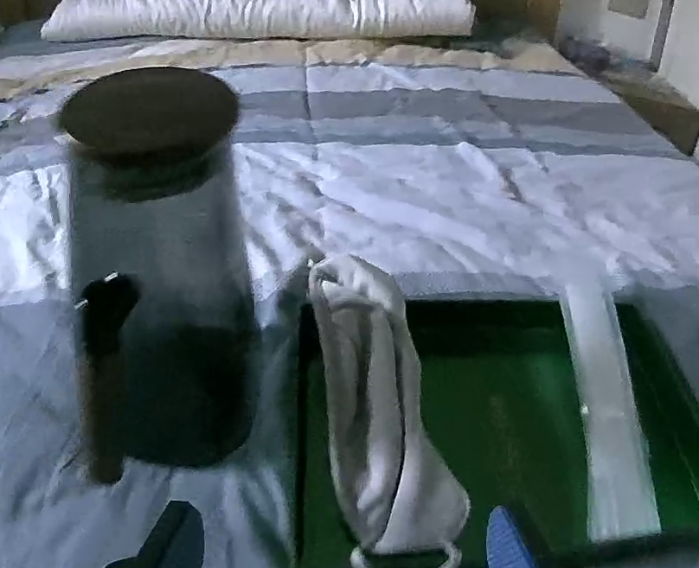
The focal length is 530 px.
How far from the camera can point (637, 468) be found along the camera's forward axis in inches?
11.92

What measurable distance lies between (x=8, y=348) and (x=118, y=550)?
0.237 meters

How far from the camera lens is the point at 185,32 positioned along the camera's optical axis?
1.175 m

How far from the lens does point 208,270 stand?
267mm

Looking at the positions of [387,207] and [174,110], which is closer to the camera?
[174,110]

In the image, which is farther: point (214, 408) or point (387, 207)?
point (387, 207)

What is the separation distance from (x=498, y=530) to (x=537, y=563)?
0.020m

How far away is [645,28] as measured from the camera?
5.490ft

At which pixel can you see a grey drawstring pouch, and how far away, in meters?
(381, 398), 0.349 meters

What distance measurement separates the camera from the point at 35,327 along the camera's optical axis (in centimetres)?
43.3

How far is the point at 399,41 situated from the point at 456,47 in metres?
0.142

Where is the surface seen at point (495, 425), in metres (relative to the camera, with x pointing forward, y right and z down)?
(0.372, 0.108, 0.101)

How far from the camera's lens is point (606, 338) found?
14.73 inches

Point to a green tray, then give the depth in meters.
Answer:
(520, 398), 0.392 meters

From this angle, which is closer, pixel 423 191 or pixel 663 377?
pixel 663 377

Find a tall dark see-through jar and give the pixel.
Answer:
[157,277]

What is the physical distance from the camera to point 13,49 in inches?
46.77

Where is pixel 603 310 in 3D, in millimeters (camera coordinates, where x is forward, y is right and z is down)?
(406, 209, 15)

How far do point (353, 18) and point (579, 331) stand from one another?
40.96 inches

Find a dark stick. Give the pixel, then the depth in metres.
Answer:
[105,381], 0.225 metres

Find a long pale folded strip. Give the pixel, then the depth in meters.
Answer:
(611,407), 0.333 meters

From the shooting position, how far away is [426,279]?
0.498 m
